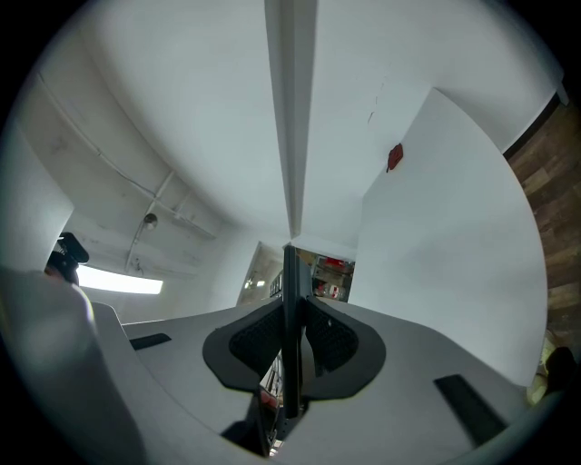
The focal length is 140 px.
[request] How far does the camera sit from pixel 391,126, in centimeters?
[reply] about 52.4 cm
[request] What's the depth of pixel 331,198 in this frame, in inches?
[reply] about 49.7 in
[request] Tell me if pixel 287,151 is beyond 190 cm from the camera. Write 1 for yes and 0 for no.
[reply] 0
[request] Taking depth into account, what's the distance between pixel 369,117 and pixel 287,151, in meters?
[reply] about 0.560 m
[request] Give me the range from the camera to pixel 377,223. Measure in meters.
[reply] about 0.749 m
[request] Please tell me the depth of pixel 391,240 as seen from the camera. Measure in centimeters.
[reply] about 56.3 cm
